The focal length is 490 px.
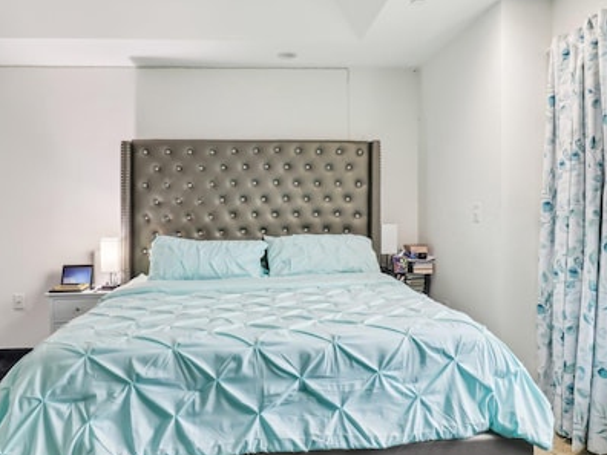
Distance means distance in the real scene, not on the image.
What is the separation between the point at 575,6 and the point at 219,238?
2611 millimetres

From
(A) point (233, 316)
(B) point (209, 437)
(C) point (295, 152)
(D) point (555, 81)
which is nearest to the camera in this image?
(B) point (209, 437)

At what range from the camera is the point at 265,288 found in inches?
111

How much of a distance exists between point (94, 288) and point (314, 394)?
2.38 meters

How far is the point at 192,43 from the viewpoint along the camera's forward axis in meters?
3.17

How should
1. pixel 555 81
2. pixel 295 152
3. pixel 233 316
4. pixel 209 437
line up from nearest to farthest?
pixel 209 437, pixel 233 316, pixel 555 81, pixel 295 152

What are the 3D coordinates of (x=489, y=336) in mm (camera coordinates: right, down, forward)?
(725, 426, 1899)

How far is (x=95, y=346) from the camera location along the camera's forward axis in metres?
1.67

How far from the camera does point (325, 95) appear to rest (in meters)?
3.82

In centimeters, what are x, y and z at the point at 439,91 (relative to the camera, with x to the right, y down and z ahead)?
(97, -97, 352)

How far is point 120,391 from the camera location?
5.27 feet

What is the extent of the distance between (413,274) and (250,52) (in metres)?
1.96

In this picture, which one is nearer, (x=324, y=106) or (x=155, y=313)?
(x=155, y=313)

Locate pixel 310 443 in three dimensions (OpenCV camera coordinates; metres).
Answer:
(0.02, 0.75, 1.66)

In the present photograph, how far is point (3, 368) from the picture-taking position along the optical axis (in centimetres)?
332

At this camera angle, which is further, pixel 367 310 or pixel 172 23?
pixel 172 23

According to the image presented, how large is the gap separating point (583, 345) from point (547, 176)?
841mm

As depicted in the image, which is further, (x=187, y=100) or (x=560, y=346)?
(x=187, y=100)

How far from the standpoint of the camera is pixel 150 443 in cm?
158

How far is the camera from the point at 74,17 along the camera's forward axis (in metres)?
3.04

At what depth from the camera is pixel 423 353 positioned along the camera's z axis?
178 cm

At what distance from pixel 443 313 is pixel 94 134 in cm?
291

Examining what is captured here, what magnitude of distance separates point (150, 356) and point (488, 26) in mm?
2532
